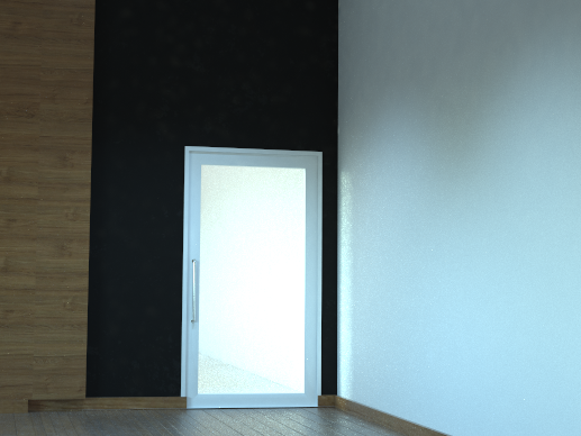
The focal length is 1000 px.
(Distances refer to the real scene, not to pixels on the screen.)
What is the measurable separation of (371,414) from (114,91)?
329 cm

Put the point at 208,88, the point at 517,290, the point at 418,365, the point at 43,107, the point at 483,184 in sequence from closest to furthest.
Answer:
the point at 517,290
the point at 483,184
the point at 418,365
the point at 43,107
the point at 208,88

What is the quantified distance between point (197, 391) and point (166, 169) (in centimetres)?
185

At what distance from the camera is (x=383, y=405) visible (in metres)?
7.55

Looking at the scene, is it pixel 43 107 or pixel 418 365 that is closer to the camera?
pixel 418 365

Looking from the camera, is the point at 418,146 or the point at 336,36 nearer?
the point at 418,146

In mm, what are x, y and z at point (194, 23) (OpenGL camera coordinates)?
(-807, 1648, -8340)

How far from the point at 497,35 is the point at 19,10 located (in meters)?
3.89

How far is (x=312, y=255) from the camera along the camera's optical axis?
8.53 meters

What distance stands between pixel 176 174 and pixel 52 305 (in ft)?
4.86

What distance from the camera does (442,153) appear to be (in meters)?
6.70

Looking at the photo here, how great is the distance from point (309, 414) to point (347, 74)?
283cm

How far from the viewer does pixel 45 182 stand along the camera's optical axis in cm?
781

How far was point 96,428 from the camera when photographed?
6.97 metres

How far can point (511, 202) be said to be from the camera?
582 centimetres

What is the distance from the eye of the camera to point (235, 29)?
27.7 ft

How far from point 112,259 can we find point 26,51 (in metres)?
1.82

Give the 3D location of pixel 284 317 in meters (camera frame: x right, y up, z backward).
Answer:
(-0.05, -0.84, -8.46)

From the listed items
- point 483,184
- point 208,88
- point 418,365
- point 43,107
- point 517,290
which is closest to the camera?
point 517,290

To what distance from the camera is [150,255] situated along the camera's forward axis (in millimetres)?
8124

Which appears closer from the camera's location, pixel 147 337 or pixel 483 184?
pixel 483 184

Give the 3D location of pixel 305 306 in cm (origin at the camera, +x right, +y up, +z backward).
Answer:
(12, -75, -849)

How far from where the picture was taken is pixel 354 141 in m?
8.27
